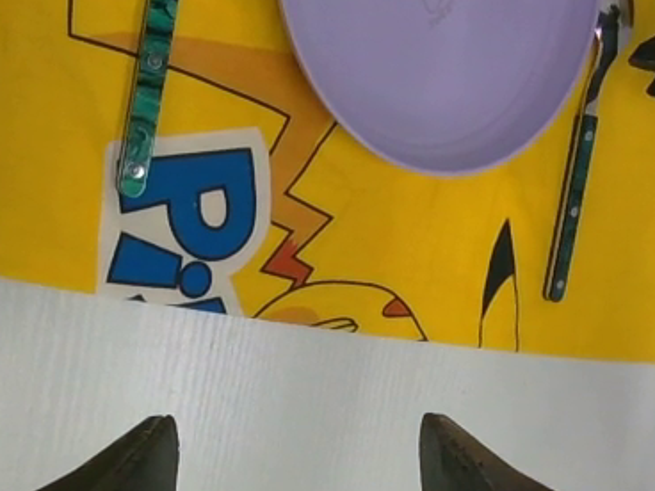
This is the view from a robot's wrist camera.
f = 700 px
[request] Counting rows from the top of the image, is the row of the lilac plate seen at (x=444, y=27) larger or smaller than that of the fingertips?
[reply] The row number is smaller for the lilac plate seen at (x=444, y=27).
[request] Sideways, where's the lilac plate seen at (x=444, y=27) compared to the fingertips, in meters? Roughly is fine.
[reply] Approximately 0.07 meters right.
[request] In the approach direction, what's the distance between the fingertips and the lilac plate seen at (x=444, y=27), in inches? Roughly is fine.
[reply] About 11 inches.
